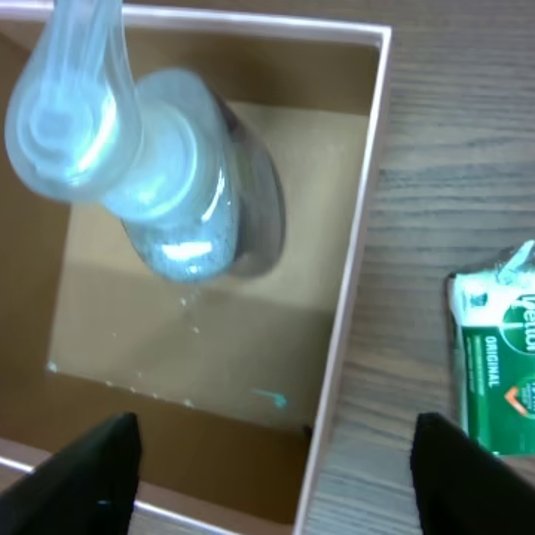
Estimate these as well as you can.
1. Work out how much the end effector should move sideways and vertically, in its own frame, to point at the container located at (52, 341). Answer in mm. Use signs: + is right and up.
(-138, -100)
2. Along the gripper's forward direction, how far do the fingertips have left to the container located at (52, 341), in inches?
7
